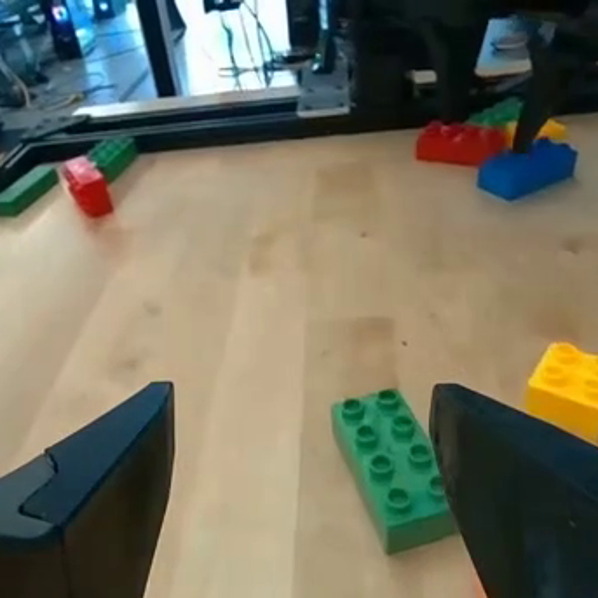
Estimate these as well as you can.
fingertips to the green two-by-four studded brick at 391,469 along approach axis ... 9 cm
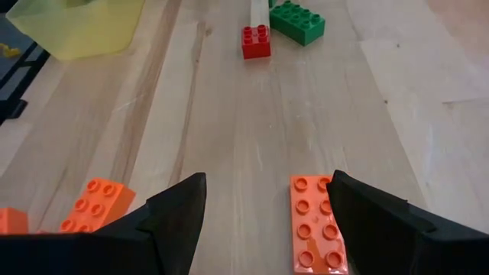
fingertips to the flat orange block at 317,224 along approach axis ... 3 cm
